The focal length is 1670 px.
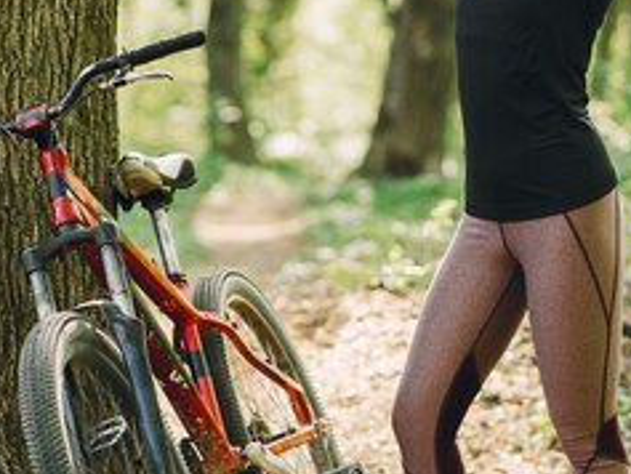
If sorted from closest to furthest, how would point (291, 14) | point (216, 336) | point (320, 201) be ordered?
point (216, 336) → point (320, 201) → point (291, 14)

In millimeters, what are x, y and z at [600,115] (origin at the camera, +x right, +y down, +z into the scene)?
(2807, -1194, 16500)

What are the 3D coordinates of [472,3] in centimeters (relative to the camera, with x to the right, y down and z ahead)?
(40, -59, 424)

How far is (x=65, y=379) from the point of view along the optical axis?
163 inches

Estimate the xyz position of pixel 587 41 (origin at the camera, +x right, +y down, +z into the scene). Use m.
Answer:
(0.69, -0.49, 4.23)

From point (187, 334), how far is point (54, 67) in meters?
0.83

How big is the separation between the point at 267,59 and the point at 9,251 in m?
25.9

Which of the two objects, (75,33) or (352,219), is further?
(352,219)

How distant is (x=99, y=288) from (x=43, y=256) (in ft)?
1.69

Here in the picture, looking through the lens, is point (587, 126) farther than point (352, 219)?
No

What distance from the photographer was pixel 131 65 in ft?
14.4

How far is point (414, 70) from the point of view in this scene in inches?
612

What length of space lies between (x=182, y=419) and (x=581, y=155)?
1.35m

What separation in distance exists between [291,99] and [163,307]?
34145 mm

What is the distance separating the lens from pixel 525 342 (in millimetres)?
8276

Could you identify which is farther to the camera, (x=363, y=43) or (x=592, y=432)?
(x=363, y=43)

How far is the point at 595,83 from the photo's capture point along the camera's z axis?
1632cm

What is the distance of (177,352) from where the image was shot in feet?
15.5

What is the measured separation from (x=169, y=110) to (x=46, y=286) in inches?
1055

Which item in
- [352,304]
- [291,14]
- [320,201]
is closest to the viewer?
[352,304]

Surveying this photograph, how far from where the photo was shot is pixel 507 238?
4280mm

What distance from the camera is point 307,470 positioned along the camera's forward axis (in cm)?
543

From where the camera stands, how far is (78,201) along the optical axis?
14.2 ft
